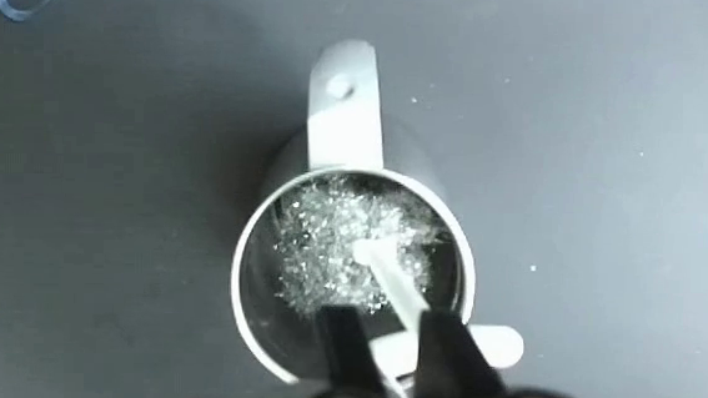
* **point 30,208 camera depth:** 21.7 inches
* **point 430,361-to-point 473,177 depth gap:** 15.4 inches
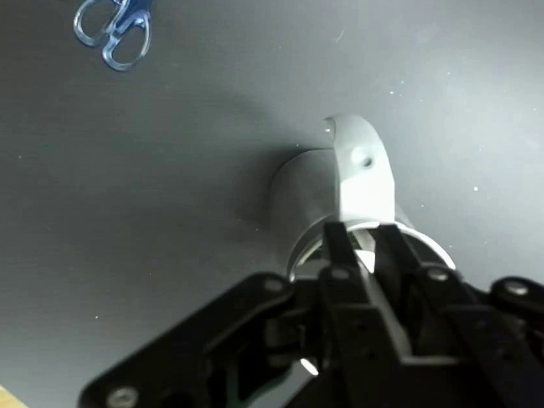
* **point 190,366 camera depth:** 3.6 inches
